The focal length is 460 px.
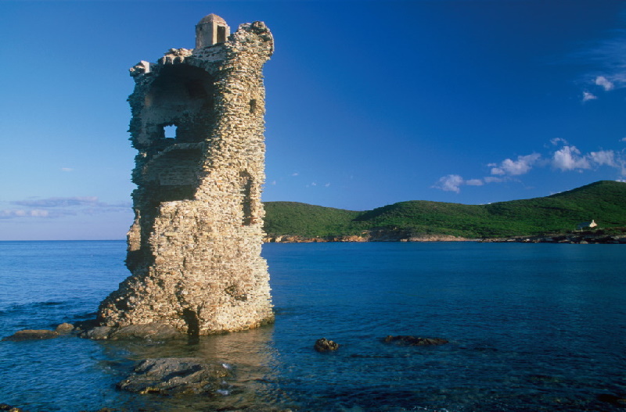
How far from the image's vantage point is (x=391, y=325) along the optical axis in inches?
729

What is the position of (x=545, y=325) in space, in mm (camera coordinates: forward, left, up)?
(18109, -9204, -4750)

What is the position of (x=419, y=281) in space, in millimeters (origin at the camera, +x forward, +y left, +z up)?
(36031, -8369, -5991)

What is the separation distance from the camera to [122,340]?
47.2 feet

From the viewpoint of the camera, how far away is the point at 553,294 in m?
27.2

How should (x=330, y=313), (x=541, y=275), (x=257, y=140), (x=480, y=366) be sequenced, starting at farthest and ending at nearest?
(x=541, y=275) > (x=330, y=313) > (x=257, y=140) > (x=480, y=366)

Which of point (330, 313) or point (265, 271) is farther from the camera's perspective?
point (330, 313)

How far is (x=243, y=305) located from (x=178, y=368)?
531cm

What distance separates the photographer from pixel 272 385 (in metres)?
10.9

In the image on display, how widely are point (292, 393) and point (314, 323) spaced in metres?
8.36

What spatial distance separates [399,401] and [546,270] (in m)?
38.9

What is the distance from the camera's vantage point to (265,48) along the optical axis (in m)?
17.8

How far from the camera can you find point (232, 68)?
16.9 meters

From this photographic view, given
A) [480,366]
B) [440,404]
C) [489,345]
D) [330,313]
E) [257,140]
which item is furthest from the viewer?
[330,313]

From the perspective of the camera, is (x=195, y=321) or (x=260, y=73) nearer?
(x=195, y=321)

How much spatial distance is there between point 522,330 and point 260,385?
1115cm

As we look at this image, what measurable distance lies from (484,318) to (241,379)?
12536 millimetres

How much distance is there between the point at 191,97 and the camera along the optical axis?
20484mm

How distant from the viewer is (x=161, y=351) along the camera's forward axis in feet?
44.0

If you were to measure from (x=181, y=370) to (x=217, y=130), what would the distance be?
29.0 ft

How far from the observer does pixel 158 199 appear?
1914 cm

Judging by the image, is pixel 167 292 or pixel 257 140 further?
pixel 257 140

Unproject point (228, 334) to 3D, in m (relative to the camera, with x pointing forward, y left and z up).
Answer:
(15.52, 2.89, -4.36)
